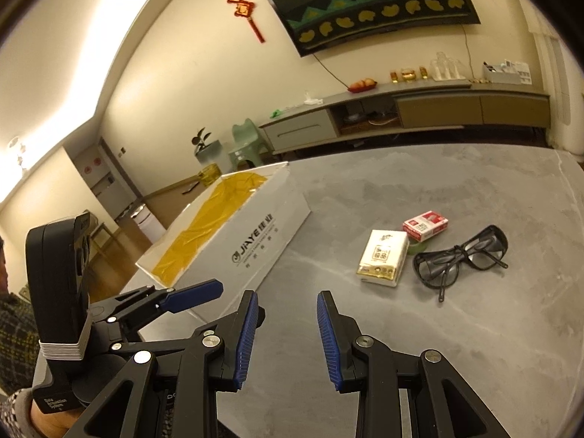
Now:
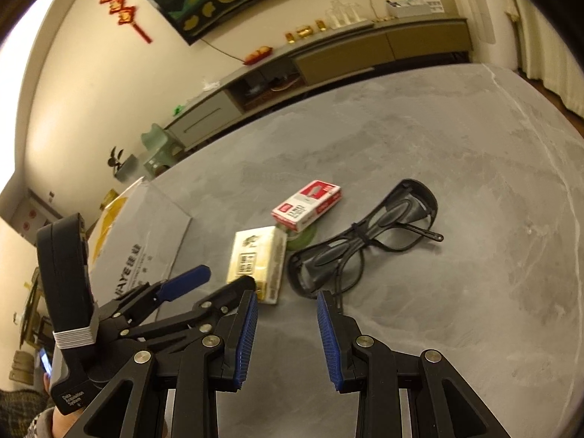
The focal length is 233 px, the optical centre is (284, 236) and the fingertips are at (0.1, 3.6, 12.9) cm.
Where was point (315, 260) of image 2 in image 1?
[433, 260]
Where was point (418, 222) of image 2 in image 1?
[495, 252]
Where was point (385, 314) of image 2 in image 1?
[468, 306]
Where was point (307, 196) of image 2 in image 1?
[427, 220]
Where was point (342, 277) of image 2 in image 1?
[447, 276]
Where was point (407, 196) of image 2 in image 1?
[491, 236]
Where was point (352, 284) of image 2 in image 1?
[450, 283]
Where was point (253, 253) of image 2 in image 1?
[388, 246]
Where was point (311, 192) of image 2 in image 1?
[429, 218]
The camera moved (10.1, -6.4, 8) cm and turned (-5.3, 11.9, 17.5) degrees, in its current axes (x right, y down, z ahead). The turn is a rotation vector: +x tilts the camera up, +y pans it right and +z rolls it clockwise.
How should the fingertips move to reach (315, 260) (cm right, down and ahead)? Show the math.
Match in image 1: (433, 260)
Lens distortion: too large to triangulate
Depth by eye ≈ 19.9 cm
Right of the camera = (x - centre x) · depth / focal length = (315 - 284) · 19.9 / 233 = 2.6 cm
Down from the camera = (y - centre y) · depth / focal length = (260 - 236) · 19.9 / 233 = 2.0 cm
Offset = (right, down, depth) - fingertips = (2.6, 2.0, 19.9) - (0.1, 3.6, 12.9) = (2.5, -1.6, 7.0) cm
Would the fingertips close on that exact spot? no
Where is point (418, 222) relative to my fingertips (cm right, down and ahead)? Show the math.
Match in image 1: (495, 252)
Lens distortion: too large to triangulate
Depth by eye ≈ 19.2 cm
Right of the camera ≈ 12.5 cm
Down from the camera ≈ -1.4 cm
Offset = (right, down, depth) - fingertips = (12.5, -1.4, 19.2) - (0.1, 3.6, 12.9) = (12.4, -5.0, 6.3) cm
Would the fingertips close on that exact spot? no
